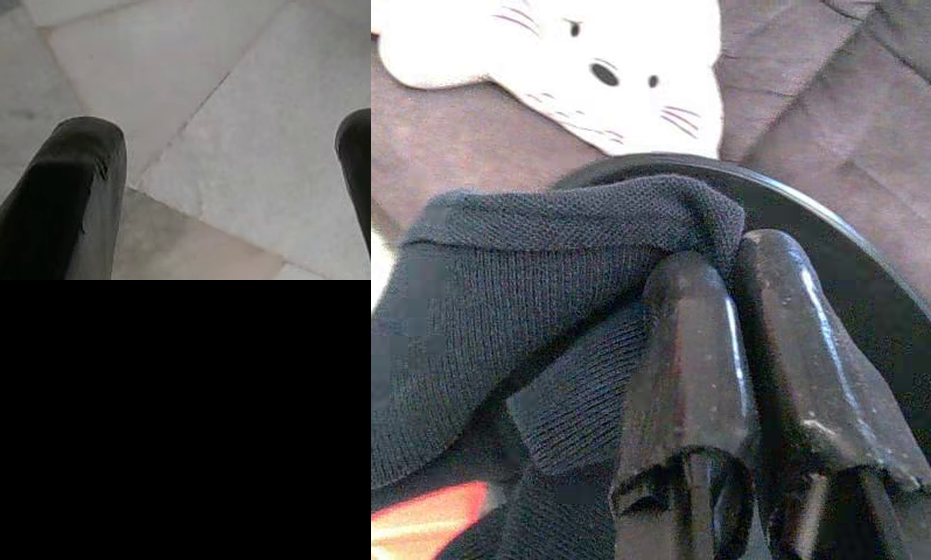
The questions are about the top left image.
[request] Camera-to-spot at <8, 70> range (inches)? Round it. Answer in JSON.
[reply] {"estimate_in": 28}
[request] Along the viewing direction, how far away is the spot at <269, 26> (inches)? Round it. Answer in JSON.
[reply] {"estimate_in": 24}
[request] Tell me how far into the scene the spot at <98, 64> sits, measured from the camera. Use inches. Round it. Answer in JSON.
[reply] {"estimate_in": 27}
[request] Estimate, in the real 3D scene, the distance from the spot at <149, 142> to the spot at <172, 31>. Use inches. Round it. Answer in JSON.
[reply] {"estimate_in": 6}
